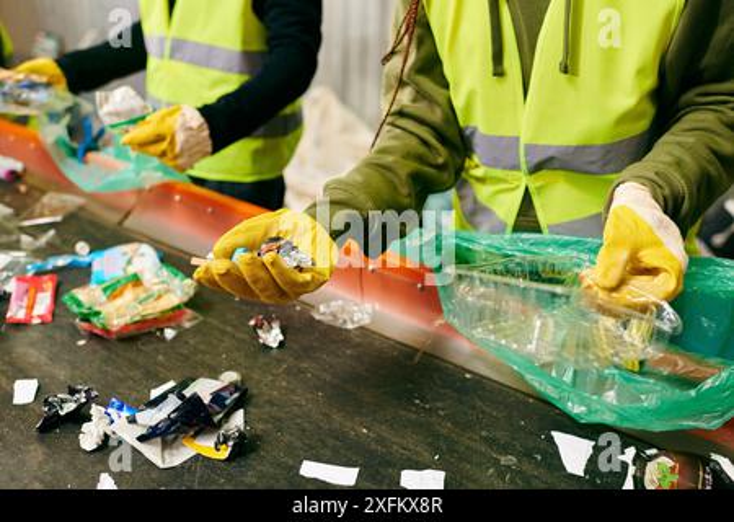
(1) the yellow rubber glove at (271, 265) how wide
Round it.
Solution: approx. 10 cm
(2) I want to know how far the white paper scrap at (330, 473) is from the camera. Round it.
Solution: approx. 114 cm
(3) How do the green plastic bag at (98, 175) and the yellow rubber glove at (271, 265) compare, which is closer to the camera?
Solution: the yellow rubber glove
